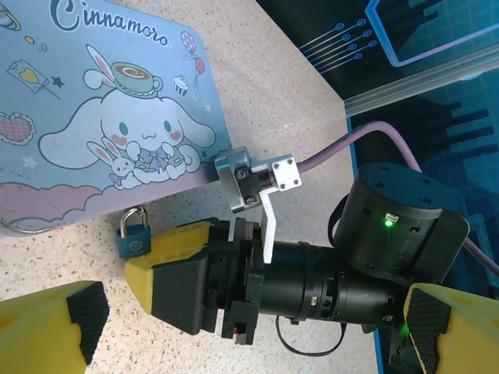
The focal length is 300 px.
What do the fingertips have to move, sideways, up/down and forward/back, to reach the tin box at <93, 102>?
9.1 cm to the left; 3.8 cm up; 10.4 cm forward
